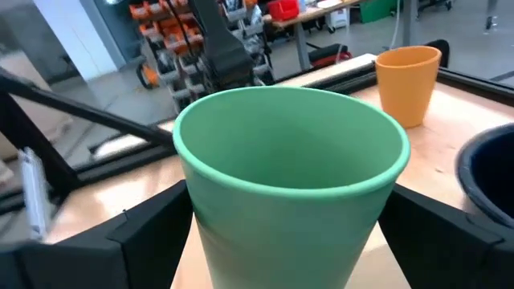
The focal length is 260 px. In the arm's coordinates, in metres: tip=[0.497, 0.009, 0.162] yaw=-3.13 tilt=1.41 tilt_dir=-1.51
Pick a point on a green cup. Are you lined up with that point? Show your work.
Green cup: pixel (290, 177)
Going straight down, the gripper lands: below the image
Error right in the image ≈ 0.002 m
Error up in the image ≈ 0.036 m
Image right, in the arm's axes = (cos(yaw), sin(yaw)) = (cos(-3.13), sin(-3.13)) = (-1.000, -0.012)
Image up, in the arm's axes = (-sin(yaw), cos(yaw)) = (0.012, -1.000)
Move = error right × image right + error up × image up = 0.002 × (-1.000, -0.012) + 0.036 × (0.012, -1.000) = (-0.002, -0.036) m
Goal = tip + move = (0.497, 0.009) + (-0.002, -0.036) = (0.495, -0.027) m
Distance to move = √((-0.002)² + (-0.036)²) = 0.036 m
Lined up (within 0.02 m)? 0.036 ≥ 0.02, so no
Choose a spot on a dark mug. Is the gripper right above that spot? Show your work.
Dark mug: pixel (491, 173)
Going straight down, the gripper lands: below the image
Error right in the image ≈ 0.121 m
Error up in the image ≈ 0.044 m
Image right, in the arm's axes = (cos(yaw), sin(yaw)) = (cos(-3.13), sin(-3.13)) = (-1.000, -0.012)
Image up, in the arm's axes = (-sin(yaw), cos(yaw)) = (0.012, -1.000)
Move = error right × image right + error up × image up = 0.121 × (-1.000, -0.012) + 0.044 × (0.012, -1.000) = (-0.120, -0.045) m
Goal = tip + move = (0.497, 0.009) + (-0.120, -0.045) = (0.377, -0.036) m
Distance to move = √((-0.120)² + (-0.045)²) = 0.128 m
Lined up (within 0.02 m)? 0.128 ≥ 0.02, so no
